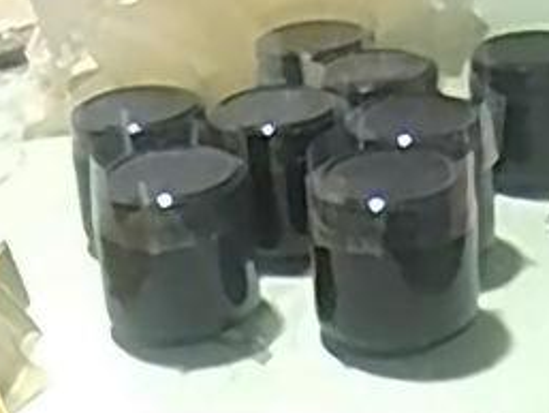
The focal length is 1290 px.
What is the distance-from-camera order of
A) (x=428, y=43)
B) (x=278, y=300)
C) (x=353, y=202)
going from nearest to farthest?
1. (x=353, y=202)
2. (x=278, y=300)
3. (x=428, y=43)

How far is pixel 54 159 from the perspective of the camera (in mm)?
753

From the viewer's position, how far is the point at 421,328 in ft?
1.736

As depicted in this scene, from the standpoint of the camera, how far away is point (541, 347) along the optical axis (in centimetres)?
52.5

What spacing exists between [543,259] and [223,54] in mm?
250

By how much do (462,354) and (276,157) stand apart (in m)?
0.133

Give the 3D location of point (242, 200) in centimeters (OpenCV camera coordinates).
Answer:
(-1.3, -0.3, 53.7)

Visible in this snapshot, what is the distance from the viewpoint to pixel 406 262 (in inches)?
20.06

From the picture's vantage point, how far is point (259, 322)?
554 mm

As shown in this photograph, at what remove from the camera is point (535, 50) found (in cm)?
65.1

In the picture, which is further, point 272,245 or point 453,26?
point 453,26

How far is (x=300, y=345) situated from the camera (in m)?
0.542

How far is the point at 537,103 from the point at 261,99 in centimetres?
13.8

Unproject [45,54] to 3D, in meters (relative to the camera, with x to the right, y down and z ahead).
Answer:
(-0.137, -0.091, 0.764)

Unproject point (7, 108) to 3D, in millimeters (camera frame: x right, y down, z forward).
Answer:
(-162, -60, 779)

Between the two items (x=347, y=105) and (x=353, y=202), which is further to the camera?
(x=347, y=105)

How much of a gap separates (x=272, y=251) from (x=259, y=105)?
7.3 cm

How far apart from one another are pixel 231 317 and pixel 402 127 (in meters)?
0.117

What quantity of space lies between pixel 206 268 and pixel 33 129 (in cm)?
25.6

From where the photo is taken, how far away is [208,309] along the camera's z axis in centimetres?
54.5

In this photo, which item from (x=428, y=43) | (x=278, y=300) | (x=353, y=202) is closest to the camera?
(x=353, y=202)

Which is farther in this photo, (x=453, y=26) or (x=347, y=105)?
(x=453, y=26)

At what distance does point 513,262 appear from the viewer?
0.586m
